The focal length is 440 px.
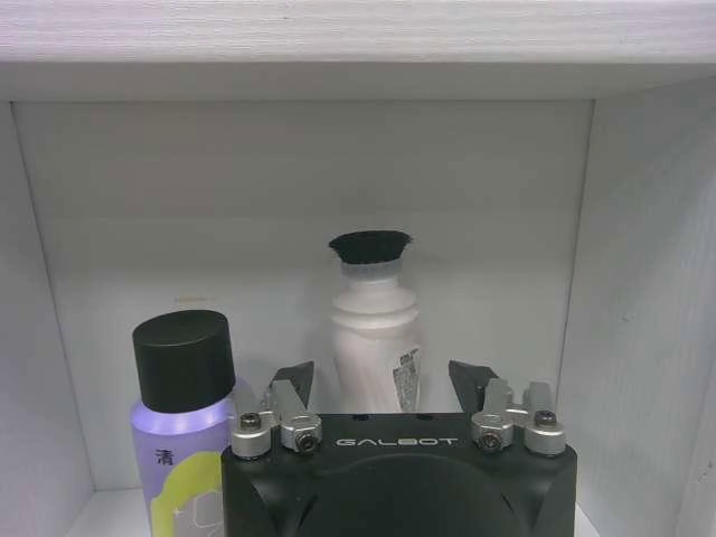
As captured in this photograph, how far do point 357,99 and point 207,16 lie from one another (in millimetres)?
95

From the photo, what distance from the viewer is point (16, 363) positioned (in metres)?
0.19

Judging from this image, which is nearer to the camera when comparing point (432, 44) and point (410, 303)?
point (432, 44)

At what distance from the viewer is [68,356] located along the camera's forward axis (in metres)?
0.22

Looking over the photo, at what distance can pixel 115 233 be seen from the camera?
8.29 inches

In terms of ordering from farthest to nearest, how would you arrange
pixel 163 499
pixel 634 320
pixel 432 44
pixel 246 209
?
pixel 246 209, pixel 634 320, pixel 163 499, pixel 432 44

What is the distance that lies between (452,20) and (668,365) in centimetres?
14.5

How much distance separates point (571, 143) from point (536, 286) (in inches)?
2.94

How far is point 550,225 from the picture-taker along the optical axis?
0.23 meters

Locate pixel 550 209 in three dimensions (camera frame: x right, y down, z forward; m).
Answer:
(0.098, -0.033, 0.225)

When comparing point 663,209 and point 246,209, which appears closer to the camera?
point 663,209

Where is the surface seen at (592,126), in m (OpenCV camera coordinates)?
(0.112, -0.072, 0.212)

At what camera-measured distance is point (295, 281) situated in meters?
0.22

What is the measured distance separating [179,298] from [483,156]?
0.551 ft

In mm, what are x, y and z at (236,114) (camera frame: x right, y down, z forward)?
(-57, -73, 201)

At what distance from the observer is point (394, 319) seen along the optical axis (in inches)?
7.35

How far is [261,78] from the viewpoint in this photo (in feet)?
0.45

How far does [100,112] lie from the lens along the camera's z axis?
0.20m

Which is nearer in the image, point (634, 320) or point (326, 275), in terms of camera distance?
point (634, 320)

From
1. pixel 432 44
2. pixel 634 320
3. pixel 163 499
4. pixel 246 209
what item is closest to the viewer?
pixel 432 44

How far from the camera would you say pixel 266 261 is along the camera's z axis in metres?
0.22

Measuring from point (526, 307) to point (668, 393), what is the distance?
0.08 meters

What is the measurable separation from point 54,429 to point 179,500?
101 mm
